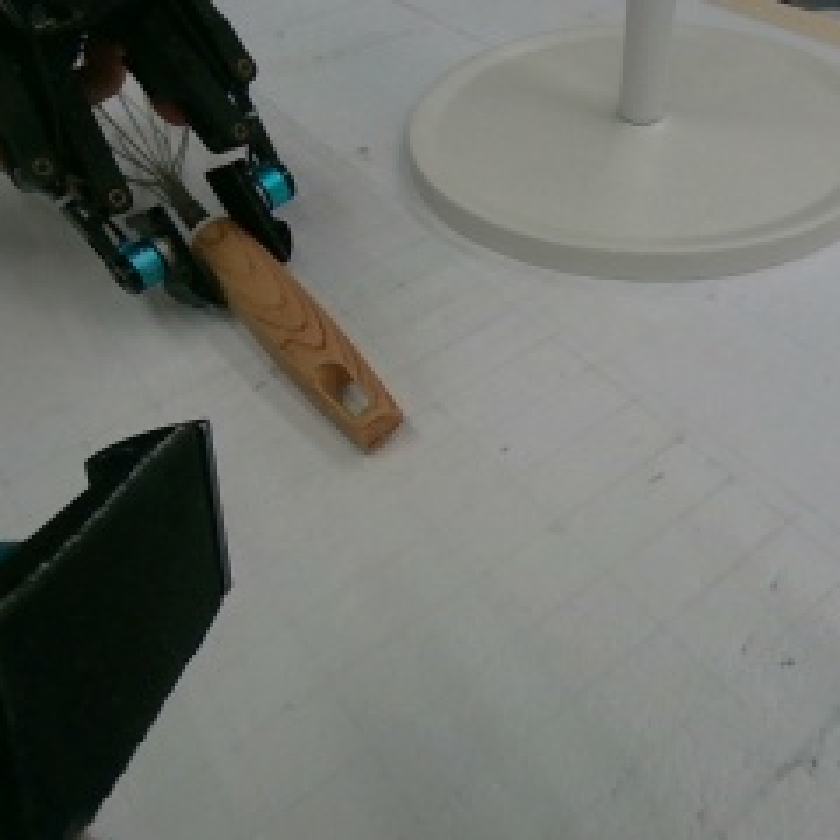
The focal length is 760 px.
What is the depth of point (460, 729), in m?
0.170
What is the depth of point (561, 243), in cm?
27.6
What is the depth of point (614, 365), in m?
0.245
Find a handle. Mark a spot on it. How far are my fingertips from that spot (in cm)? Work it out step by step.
Where the fingertips would meet: at (549, 463), depth ~ 11.2 cm
Handle: at (306, 344), depth ~ 23.8 cm
Ahead = object depth - fingertip depth = 23.8 - 11.2 = 12.6 cm
Right of the fingertips ~ -6.6 cm
Down from the fingertips ~ -3.0 cm
Straight-line distance = sqrt(ahead**2 + right**2 + down**2) = sqrt(12.6**2 + (-6.6)**2 + (-3.0)**2) = 14.5 cm
